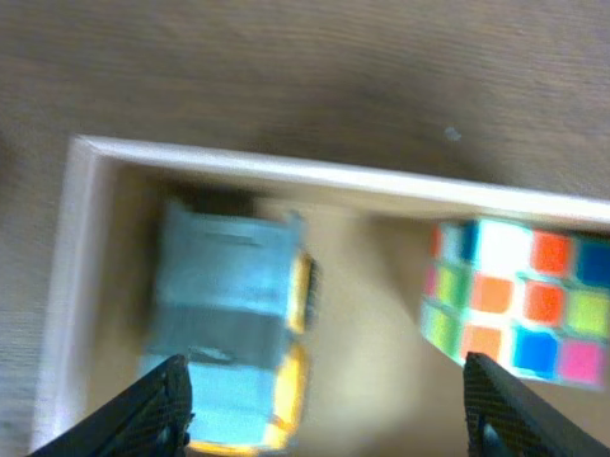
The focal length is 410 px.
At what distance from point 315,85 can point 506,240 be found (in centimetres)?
12.2

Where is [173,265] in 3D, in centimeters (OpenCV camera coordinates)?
(-4.6, 1.3, 14.6)

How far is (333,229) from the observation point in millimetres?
211

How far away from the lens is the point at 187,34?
217mm

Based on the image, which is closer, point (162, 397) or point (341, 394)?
point (162, 397)

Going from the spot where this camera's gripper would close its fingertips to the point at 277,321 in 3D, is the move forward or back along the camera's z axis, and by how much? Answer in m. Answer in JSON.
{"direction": "forward", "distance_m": 0.050}

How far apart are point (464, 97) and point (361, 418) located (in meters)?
0.17

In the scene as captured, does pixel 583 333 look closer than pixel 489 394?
No

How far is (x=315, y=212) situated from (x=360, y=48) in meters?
0.09

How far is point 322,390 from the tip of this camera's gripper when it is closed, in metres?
0.12

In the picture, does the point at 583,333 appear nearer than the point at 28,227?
Yes

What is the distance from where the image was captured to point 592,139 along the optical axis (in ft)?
0.70

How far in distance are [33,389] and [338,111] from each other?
21.1cm

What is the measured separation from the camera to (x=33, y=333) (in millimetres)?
212

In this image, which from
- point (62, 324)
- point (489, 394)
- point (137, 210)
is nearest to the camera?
point (489, 394)

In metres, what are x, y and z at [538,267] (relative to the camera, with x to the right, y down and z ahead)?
(0.089, 0.015, 0.153)

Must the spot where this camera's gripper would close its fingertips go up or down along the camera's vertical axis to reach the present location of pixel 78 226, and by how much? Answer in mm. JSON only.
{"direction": "up", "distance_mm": 35}

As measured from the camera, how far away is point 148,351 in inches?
5.32

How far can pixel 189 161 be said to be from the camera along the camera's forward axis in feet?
0.38

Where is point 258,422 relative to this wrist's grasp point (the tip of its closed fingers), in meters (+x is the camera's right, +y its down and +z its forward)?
(-0.017, 0.029, 0.041)

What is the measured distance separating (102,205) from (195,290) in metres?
0.04

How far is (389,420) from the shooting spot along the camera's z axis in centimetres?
21.0

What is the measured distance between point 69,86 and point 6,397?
6.40 inches

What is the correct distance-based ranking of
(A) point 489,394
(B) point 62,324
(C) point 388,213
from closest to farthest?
(A) point 489,394 → (B) point 62,324 → (C) point 388,213

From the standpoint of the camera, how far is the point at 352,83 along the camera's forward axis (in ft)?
0.70

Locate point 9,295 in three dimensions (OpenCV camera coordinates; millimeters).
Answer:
(-151, 34, 213)

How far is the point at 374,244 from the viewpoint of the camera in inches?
8.32
